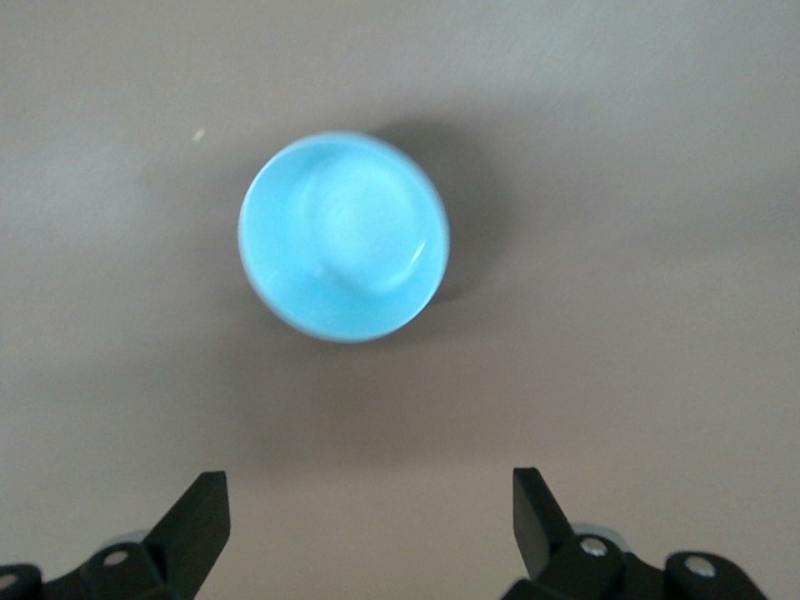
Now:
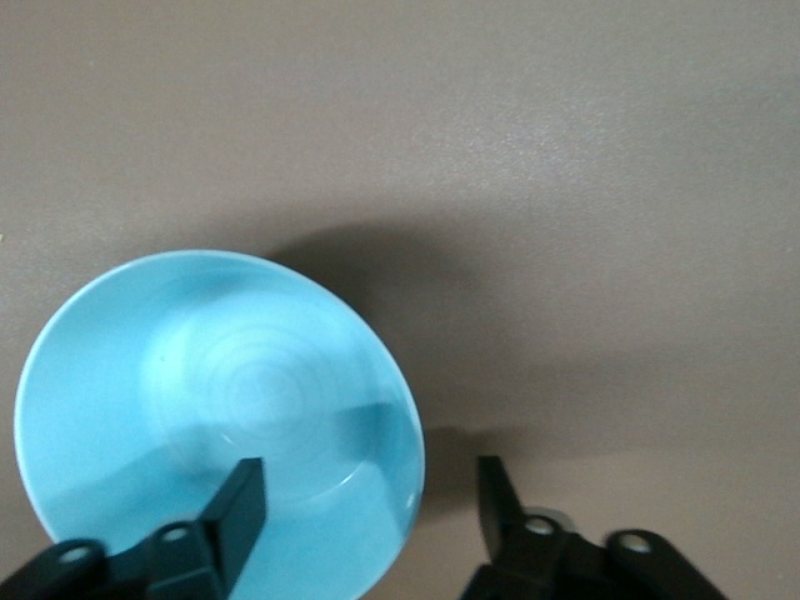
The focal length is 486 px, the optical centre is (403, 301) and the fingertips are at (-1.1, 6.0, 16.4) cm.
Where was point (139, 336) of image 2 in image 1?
[291, 192]
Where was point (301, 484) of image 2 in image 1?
[379, 276]
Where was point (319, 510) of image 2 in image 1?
[393, 289]
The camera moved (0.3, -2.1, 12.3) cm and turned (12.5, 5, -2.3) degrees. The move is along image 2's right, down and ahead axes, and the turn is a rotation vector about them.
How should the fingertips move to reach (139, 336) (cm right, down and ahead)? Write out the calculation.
In image 1: (291, 192)
Lens distortion: small
Corrected for the turn = (291, 192) rotated by (-12.5, -5, 2.3) degrees = (251, 293)
Parallax in x = 251 - 139 = 112 px
Pixels from centre = 251 - 403 = -152 px
Depth = (focal length * move right - pixels from centre * move ahead) / parallax = (486 * 0.3 - (-152) * 12.3) / 112 = (145.8 - (-1869.6)) / 112 = 2015.4 / 112 = 18.0 cm
Right of the camera = (x - centre x) * depth / focal length = (139 - 403) * 18.0 / 486 = -9.8 cm
Down from the camera = (y - centre y) * depth / focal length = (336 - 301) * 18.0 / 486 = 1.3 cm
Offset = (right, down, depth) - fingertips = (-9.8, 1.3, 18.0) - (-1.1, 6.0, 16.4) = (-8.7, -4.7, 1.6) cm
Between the fingers? no
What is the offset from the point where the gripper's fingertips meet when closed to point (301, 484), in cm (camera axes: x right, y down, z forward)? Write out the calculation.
In image 1: (379, 276)
Lens distortion: small
Corrected for the turn = (379, 276) rotated by (-12.5, -5, 2.3) degrees = (334, 381)
Parallax in y = 381 - 484 = -103 px
Pixels from centre = 381 - 301 = 80 px
Depth = (focal length * move down - pixels from centre * move ahead) / parallax = (486 * (-2.1) - 80 * 12.3) / (-103) = (-1020.6 - 984) / (-103) = -2004.6 / (-103) = 19.5 cm
Right of the camera = (x - centre x) * depth / focal length = (301 - 403) * 19.5 / 486 = -4.1 cm
Down from the camera = (y - centre y) * depth / focal length = (484 - 301) * 19.5 / 486 = 7.3 cm
Offset = (right, down, depth) - fingertips = (-4.1, 7.3, 19.5) - (-1.1, 6.0, 16.4) = (-3.0, 1.3, 3.1) cm
Between the fingers? no
